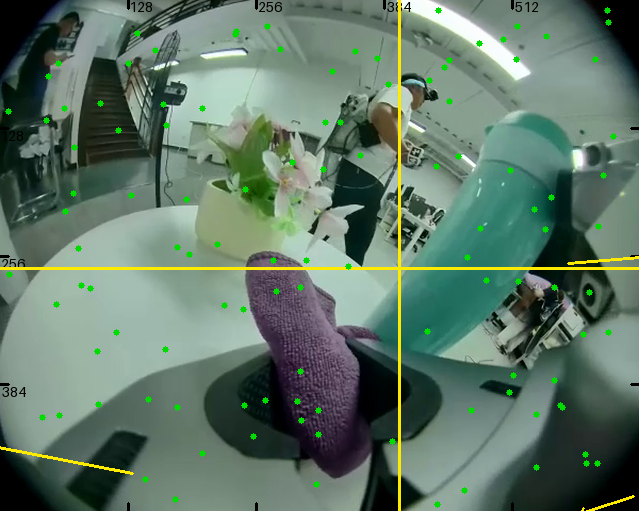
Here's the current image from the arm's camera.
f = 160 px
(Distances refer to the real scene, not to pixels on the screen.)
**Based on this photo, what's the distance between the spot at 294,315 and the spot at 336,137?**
1.01 meters

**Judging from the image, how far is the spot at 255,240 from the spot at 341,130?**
0.92 meters

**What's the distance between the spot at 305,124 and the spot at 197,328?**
3.49 meters

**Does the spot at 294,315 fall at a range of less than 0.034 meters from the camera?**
no

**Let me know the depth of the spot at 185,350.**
0.09 meters

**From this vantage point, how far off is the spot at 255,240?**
0.18 meters

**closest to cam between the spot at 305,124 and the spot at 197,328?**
the spot at 197,328

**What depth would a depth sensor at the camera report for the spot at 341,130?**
0.77 meters

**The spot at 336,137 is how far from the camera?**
0.79 meters

